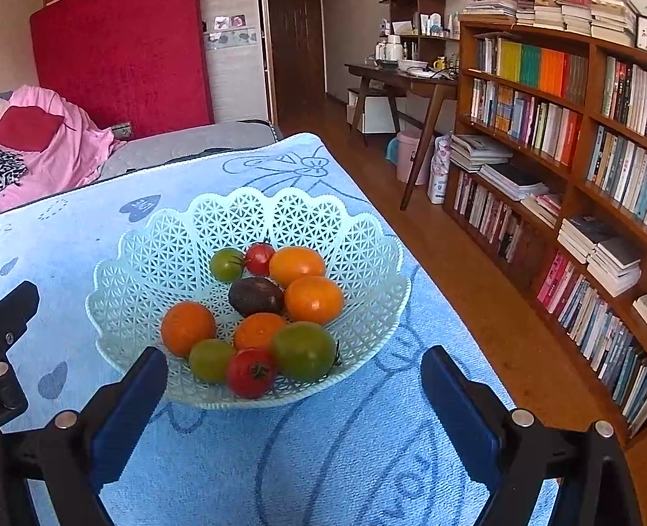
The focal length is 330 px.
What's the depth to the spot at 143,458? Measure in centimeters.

15.0

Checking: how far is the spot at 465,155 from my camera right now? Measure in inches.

58.0

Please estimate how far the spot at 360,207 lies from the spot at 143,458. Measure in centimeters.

32.3

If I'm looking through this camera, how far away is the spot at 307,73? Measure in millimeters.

4726

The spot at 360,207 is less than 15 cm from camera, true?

No.

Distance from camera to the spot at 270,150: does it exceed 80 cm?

No.

